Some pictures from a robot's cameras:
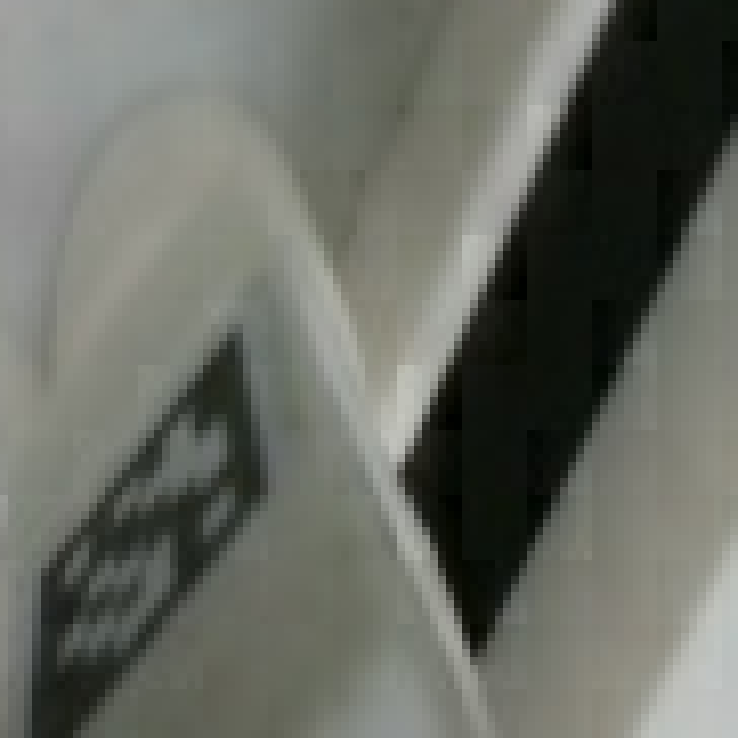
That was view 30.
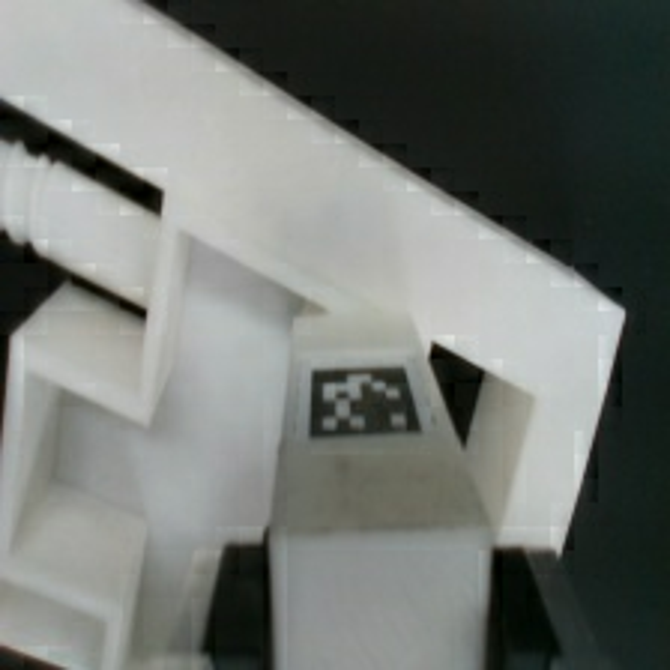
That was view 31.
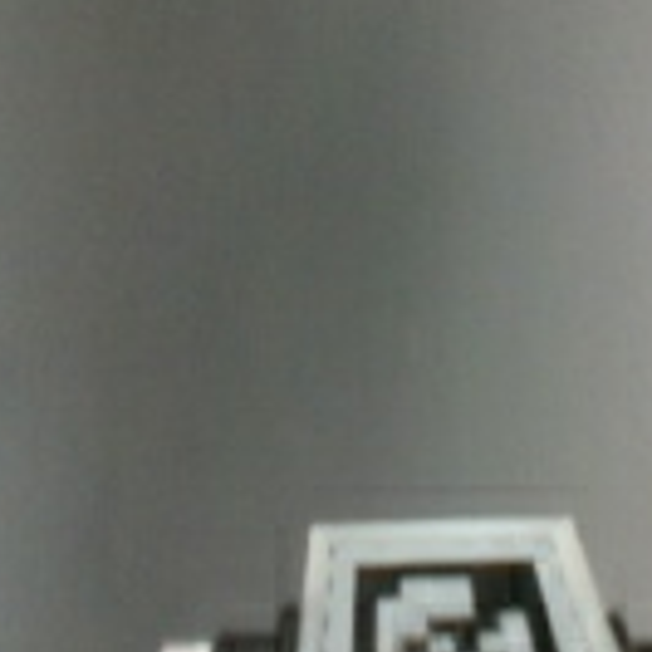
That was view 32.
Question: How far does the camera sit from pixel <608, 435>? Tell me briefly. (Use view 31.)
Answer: Somewhere near 0.170 m.

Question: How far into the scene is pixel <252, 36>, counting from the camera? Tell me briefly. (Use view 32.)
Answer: Approximately 0.162 m.

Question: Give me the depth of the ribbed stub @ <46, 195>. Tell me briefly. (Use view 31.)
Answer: I'd estimate 0.124 m.

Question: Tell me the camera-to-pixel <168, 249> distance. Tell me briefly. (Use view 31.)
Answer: It's about 0.119 m away.

